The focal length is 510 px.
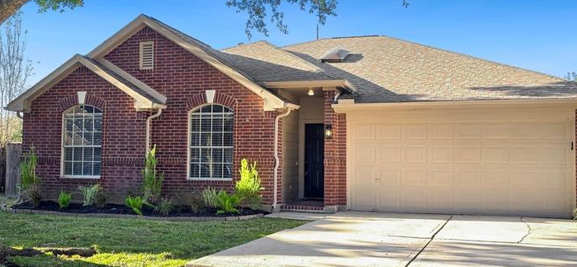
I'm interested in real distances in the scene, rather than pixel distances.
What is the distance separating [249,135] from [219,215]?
2078 mm

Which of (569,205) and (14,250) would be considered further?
(569,205)

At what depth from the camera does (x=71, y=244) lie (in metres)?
7.01

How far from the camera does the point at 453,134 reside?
11315 mm

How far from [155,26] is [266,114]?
353 centimetres

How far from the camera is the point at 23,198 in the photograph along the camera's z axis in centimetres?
1196

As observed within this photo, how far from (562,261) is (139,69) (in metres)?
10.0

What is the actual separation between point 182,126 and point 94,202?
258 centimetres

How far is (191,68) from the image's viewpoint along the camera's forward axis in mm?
12046

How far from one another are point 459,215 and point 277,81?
504 centimetres

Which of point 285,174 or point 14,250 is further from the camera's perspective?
point 285,174

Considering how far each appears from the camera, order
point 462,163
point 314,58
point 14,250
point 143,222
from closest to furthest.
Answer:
point 14,250 < point 143,222 < point 462,163 < point 314,58

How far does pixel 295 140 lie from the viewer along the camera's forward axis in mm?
12849

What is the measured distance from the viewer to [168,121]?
12036mm

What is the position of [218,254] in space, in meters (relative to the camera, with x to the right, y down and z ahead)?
(-0.88, 1.51, 6.34)

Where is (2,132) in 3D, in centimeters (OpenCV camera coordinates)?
(-1142, -3, 2047)

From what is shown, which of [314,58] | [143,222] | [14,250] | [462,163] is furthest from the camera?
[314,58]

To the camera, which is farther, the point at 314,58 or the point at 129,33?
the point at 314,58

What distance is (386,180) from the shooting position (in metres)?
11.7

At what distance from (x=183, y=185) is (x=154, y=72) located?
2874 mm

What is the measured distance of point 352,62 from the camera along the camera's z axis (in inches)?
580

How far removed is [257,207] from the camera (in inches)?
442

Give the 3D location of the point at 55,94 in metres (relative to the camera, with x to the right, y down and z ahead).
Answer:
(-5.67, -0.94, 12.46)
